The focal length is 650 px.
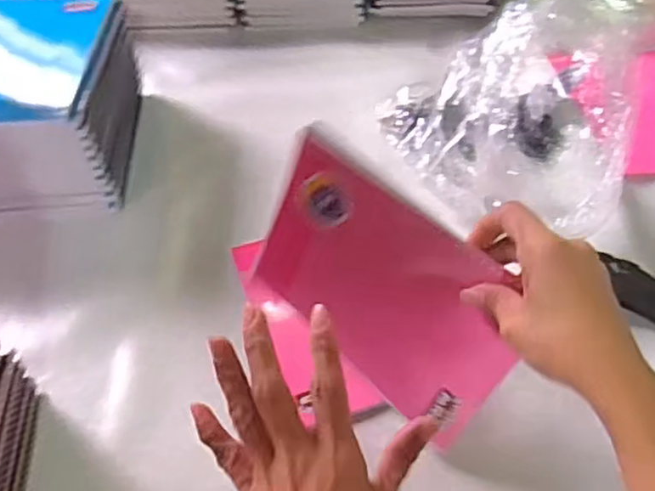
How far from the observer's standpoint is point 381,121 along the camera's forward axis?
2.332 ft

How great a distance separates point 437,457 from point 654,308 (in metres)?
0.22

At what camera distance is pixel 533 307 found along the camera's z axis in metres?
0.34

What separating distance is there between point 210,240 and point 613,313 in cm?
37.8

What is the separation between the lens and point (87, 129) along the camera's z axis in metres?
0.58

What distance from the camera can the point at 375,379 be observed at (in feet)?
1.54

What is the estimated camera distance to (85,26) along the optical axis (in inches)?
27.51

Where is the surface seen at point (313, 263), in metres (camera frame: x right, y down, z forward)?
(-0.008, 0.014, 0.464)

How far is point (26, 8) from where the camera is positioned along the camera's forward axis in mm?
688

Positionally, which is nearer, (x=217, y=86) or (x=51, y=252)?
(x=51, y=252)

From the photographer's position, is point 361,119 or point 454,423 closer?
point 454,423

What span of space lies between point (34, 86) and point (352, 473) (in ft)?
1.67

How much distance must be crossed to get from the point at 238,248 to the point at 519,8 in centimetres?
31.1

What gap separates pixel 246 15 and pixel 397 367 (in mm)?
558

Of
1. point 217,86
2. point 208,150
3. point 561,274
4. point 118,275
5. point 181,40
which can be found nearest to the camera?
point 561,274

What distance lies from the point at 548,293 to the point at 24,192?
1.620 ft

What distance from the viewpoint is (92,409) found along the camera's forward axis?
503mm

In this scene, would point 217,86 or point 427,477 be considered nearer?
point 427,477

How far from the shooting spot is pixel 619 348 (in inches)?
12.72

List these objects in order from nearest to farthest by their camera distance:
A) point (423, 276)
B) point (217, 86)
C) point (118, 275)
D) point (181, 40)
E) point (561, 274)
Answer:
point (561, 274)
point (423, 276)
point (118, 275)
point (217, 86)
point (181, 40)

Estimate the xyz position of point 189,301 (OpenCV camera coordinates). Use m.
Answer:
(-0.115, 0.049, 0.565)

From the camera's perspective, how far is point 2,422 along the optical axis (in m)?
0.45

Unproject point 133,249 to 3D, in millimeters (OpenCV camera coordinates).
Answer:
(-172, 6, 615)
